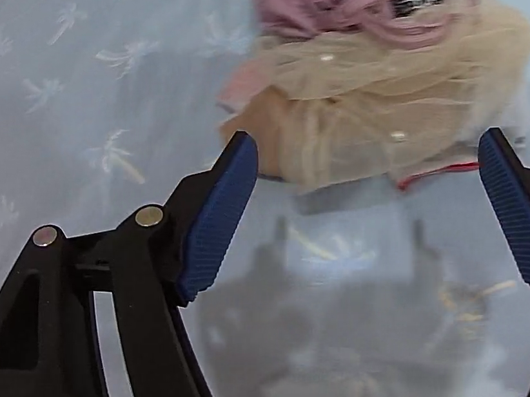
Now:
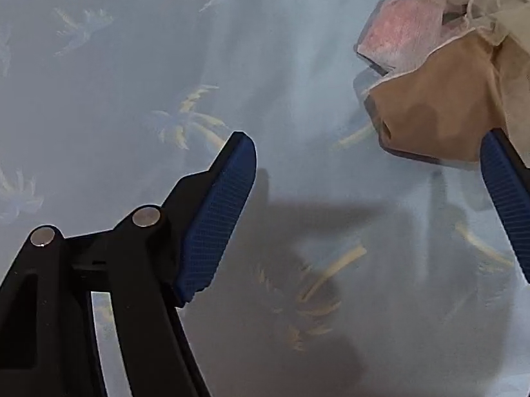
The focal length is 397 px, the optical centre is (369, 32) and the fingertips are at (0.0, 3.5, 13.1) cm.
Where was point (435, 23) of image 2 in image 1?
[267, 77]
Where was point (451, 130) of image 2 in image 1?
[270, 156]
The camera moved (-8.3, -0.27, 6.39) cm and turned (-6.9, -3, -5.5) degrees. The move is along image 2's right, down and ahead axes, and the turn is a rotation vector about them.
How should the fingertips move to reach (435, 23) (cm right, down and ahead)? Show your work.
Same point in image 1: (267, 77)
Lens distortion: small
With the camera's turn undone = (267, 77) rotated by (6.9, 3, 5.5) degrees = (288, 20)
Shift in x = 288 − 435 = -147 px
Pixels from centre = 288 − 369 = -81 px
Depth = (focal length × move right − pixels from centre × move ahead) ÷ shift = (397 × (-8.3) − (-81) × 6.39) ÷ (-147) = (-3295.1 − (-517.59)) ÷ (-147) = -2777.51 ÷ (-147) = 18.9 cm
Right of the camera = (x − centre x) × depth ÷ focal length = (435 − 369) × 18.9 ÷ 397 = 3.1 cm
Down from the camera = (y − centre y) × depth ÷ focal length = (23 − 32) × 18.9 ÷ 397 = -0.4 cm
From the fingertips = (right, down, depth) − fingertips = (3.1, -0.4, 18.9) − (0.0, 3.5, 13.1) = (3.1, -3.9, 5.8) cm
Between the fingers? no
